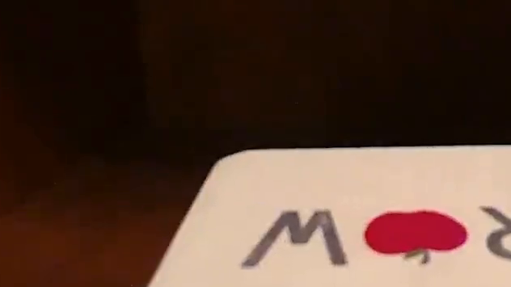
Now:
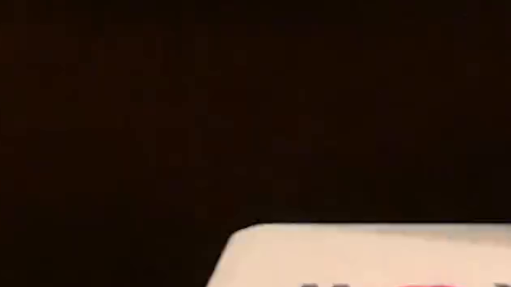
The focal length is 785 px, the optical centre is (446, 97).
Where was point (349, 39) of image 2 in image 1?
out of view
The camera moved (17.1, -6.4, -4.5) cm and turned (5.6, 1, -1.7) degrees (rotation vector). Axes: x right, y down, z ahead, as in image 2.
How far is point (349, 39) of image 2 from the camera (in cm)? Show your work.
Match in image 1: out of view, so can't triangulate
Depth ≈ 34.8 cm
